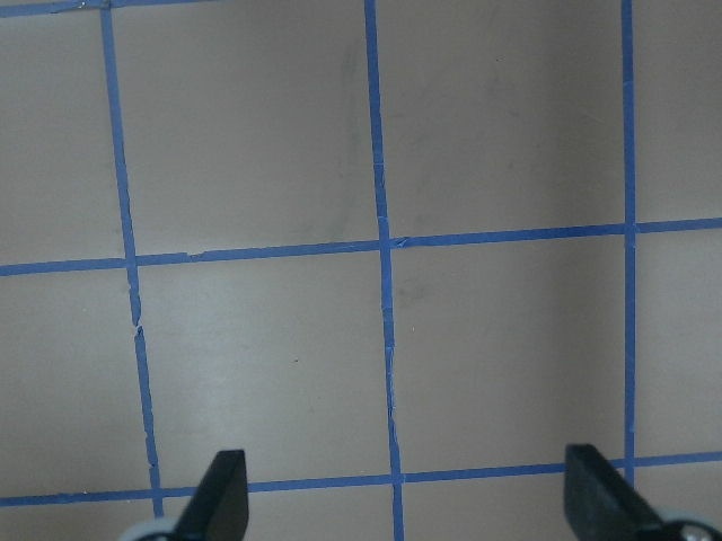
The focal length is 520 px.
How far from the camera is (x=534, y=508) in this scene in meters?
0.536

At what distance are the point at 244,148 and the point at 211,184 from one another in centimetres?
4.6

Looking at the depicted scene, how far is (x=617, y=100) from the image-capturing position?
0.486m

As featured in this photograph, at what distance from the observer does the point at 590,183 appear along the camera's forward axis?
1.625 feet

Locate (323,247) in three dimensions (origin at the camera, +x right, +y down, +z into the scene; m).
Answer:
(-0.038, -0.024, 0.501)

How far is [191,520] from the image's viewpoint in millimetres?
112

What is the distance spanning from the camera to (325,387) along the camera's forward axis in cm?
51.8

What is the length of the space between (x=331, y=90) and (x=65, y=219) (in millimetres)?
278

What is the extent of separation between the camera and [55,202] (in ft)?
1.619

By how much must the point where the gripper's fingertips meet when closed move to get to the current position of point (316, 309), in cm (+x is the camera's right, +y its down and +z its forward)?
(-5.7, -2.2, 34.8)

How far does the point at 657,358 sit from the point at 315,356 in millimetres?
338

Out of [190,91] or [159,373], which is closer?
[190,91]

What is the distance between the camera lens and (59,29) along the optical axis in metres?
0.474

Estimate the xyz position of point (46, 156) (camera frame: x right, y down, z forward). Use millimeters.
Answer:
(-295, -109, 488)

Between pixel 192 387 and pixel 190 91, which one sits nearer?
pixel 190 91

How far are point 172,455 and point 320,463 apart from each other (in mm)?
150

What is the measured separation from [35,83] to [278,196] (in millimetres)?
244

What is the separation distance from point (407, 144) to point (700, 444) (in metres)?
0.422

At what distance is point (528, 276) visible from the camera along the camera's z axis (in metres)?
0.506

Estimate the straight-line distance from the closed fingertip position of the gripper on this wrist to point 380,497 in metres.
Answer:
0.411

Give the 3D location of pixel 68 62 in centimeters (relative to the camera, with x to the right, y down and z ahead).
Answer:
(-27.0, -19.3, 47.8)

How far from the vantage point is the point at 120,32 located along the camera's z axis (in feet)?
1.559

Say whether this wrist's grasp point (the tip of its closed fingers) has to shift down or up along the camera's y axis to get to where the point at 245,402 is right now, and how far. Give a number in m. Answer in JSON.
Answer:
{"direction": "down", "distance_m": 0.072}

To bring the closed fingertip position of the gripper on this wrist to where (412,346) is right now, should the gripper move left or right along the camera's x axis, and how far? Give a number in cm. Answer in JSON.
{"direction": "right", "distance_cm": 3.7}
